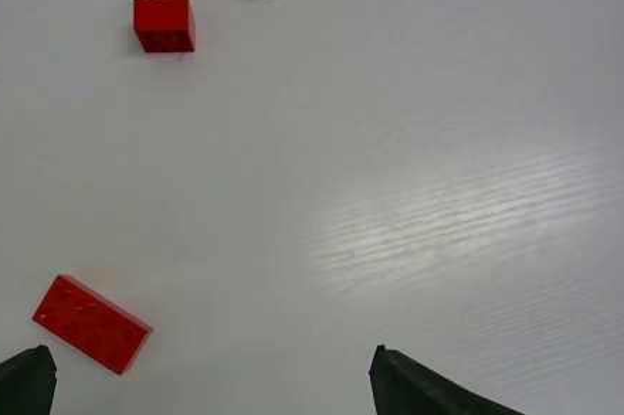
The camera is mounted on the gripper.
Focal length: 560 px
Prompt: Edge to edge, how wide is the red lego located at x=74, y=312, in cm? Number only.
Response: 3.2

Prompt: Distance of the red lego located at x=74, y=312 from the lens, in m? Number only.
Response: 0.326

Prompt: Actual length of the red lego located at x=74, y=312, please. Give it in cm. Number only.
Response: 6.3

